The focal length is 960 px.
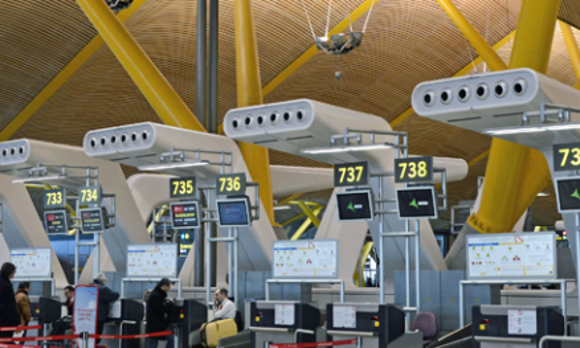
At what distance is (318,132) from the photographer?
13710 mm

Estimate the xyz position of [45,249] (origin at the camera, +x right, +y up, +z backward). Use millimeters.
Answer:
(-5064, -1565, -19847)

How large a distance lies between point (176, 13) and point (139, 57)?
31.1ft

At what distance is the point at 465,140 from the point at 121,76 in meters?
20.6

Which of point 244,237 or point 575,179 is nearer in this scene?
point 575,179

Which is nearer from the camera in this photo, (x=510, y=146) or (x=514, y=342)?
(x=514, y=342)

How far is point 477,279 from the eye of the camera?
531 inches

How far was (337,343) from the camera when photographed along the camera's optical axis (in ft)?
33.6

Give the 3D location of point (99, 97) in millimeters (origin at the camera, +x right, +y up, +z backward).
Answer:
(-6932, 2801, -34965)

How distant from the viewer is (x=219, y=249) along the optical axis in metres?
22.7

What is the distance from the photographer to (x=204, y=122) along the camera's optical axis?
68.6ft

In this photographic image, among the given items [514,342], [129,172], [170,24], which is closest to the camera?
[514,342]

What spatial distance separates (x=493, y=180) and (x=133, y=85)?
816 inches

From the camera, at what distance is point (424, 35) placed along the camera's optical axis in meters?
37.5

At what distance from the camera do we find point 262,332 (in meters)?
14.0

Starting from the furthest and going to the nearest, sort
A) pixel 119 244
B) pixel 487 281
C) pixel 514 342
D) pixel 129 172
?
pixel 129 172
pixel 119 244
pixel 487 281
pixel 514 342

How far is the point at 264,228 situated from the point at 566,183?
8051mm

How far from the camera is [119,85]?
114 feet

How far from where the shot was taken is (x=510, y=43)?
39806mm

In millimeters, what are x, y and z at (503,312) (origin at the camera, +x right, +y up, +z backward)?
(2531, -1646, -11391)

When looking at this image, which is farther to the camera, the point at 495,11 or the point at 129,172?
the point at 129,172

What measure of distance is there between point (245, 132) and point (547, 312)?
4.96 metres

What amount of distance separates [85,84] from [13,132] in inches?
133
